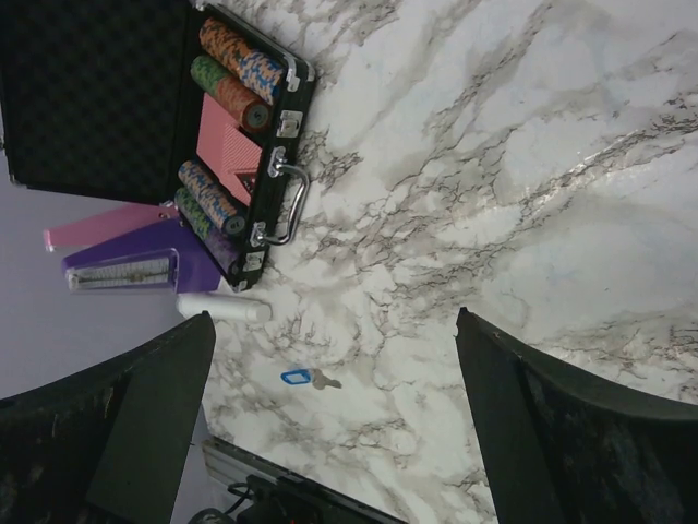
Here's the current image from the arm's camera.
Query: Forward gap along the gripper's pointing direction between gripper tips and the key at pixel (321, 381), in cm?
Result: 14.6 cm along the approach axis.
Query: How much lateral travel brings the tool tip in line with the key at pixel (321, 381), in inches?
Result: From here, 1.2 in to the left.
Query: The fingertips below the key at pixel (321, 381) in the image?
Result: No.
